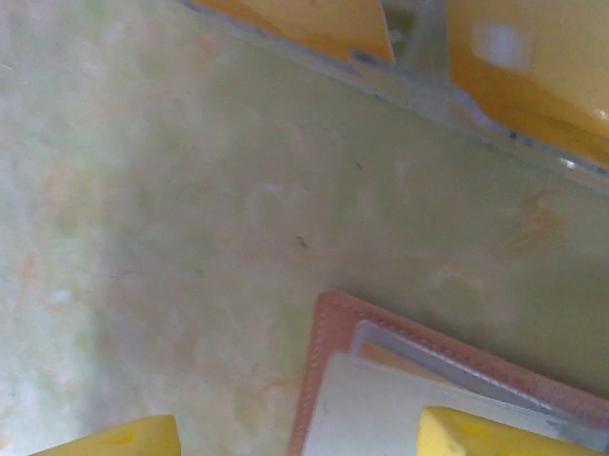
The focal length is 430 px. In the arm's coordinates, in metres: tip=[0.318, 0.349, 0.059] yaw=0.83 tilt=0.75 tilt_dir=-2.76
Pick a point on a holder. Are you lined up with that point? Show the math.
Holder: at (333, 329)
Spot straight below the gripper: (387, 373)
Error right in the picture: about -0.019 m
Error up in the picture: about 0.010 m
Picture right, in the arm's axes = (cos(yaw), sin(yaw)) = (cos(0.83), sin(0.83)) = (0.675, 0.738)
Picture up, in the arm's axes = (-sin(yaw), cos(yaw)) = (-0.738, 0.675)
Move = error right * picture right + error up * picture up = -0.019 * (0.675, 0.738) + 0.010 * (-0.738, 0.675) = (-0.020, -0.007) m
Goal = tip + move = (0.318, 0.349) + (-0.020, -0.007) = (0.298, 0.342) m
Distance to move = sqrt((-0.020)^2 + (-0.007)^2) = 0.021 m
Lined up (within 0.02 m)? 0.021 >= 0.02, so no
